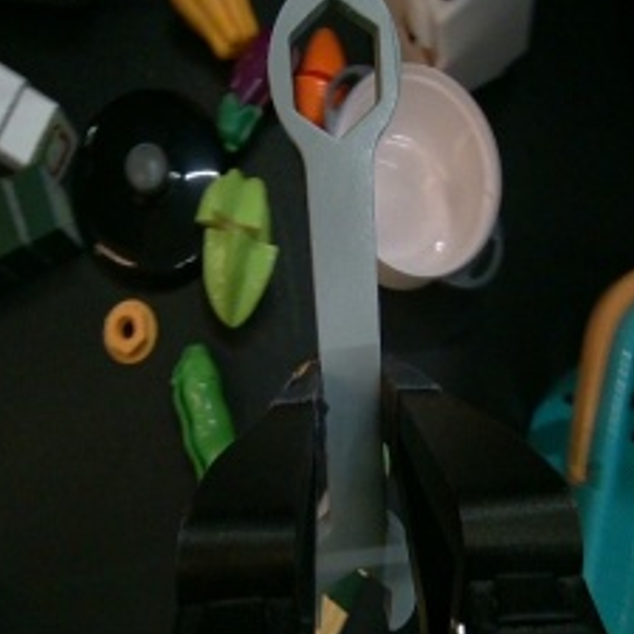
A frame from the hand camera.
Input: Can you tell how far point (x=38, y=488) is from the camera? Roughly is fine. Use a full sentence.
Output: Along the camera's viewing axis, point (x=38, y=488) is 0.28 m out.
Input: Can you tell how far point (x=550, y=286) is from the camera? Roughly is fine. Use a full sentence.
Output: Along the camera's viewing axis, point (x=550, y=286) is 0.36 m out.
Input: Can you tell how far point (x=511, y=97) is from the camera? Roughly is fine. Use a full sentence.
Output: Along the camera's viewing axis, point (x=511, y=97) is 0.39 m out.
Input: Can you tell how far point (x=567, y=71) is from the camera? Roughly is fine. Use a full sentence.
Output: Along the camera's viewing axis, point (x=567, y=71) is 0.40 m out.
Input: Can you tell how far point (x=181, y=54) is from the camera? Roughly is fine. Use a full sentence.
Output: Along the camera's viewing axis, point (x=181, y=54) is 0.35 m out.
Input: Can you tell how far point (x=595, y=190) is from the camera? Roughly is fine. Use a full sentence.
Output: Along the camera's viewing axis, point (x=595, y=190) is 0.39 m out.
